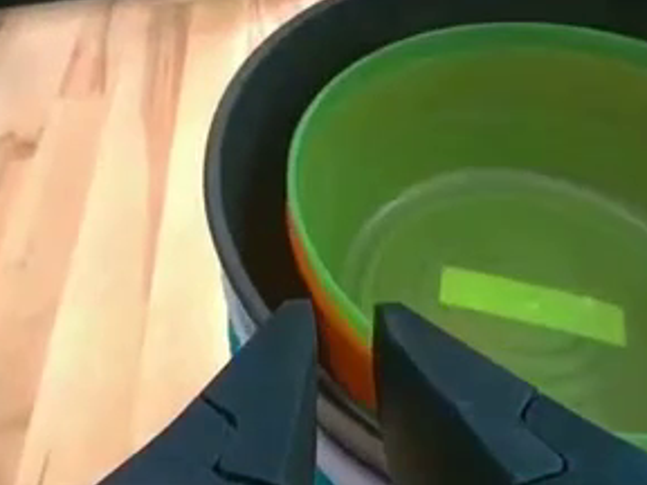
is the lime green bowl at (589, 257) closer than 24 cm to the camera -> yes
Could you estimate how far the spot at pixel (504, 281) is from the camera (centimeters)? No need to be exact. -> 18 cm from the camera.
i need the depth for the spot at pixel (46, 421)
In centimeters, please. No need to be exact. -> Somewhere near 32 cm.
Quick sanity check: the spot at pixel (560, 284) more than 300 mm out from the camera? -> no
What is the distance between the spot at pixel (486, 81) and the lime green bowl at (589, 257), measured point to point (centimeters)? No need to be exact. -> My estimate is 5 cm.
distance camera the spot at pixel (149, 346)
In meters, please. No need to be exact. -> Approximately 0.34 m.
